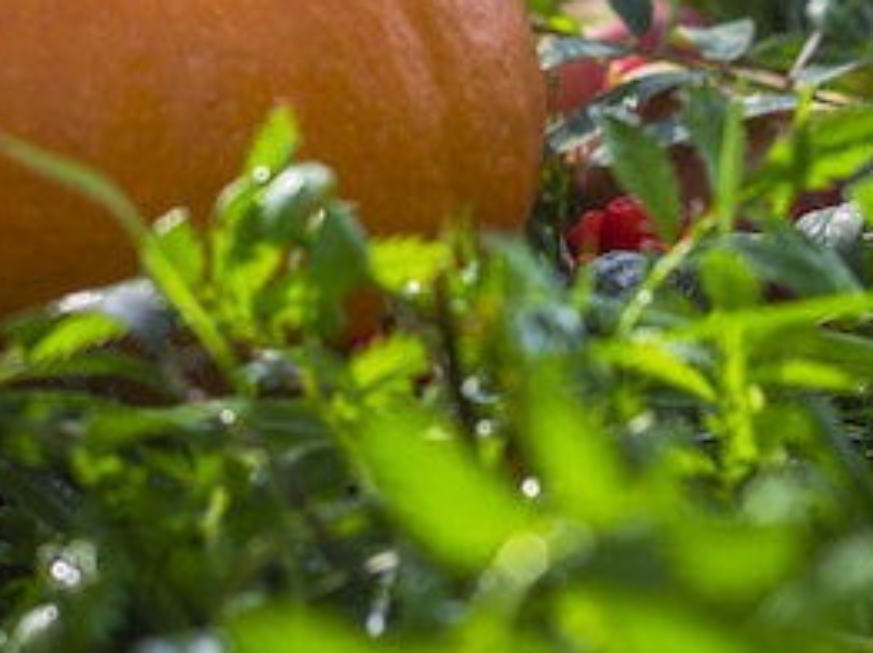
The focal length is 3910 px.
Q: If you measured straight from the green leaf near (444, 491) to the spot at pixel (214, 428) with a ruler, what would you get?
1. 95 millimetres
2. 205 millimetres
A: 1
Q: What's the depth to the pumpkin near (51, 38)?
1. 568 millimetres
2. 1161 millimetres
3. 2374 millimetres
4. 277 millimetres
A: 1
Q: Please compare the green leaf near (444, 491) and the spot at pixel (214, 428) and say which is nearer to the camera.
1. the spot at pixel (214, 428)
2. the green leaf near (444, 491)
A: 2
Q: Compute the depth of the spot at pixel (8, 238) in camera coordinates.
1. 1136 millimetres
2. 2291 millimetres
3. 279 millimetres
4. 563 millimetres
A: 4
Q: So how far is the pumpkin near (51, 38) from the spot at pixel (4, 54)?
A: 7 millimetres
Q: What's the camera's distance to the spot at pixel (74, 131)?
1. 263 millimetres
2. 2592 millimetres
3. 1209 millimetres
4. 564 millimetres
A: 4
